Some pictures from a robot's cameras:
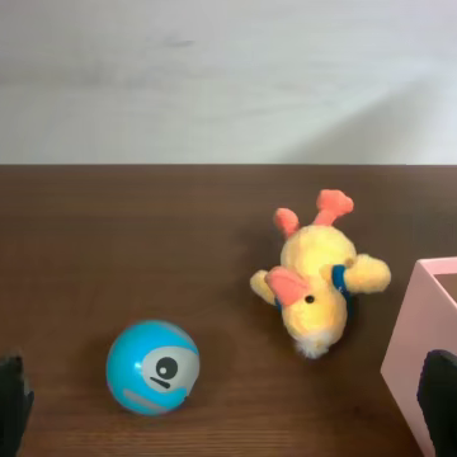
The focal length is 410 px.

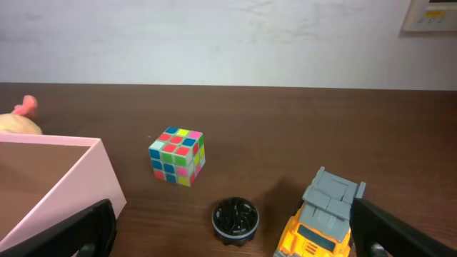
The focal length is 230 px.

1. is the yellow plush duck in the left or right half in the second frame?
left
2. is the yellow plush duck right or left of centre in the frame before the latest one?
right
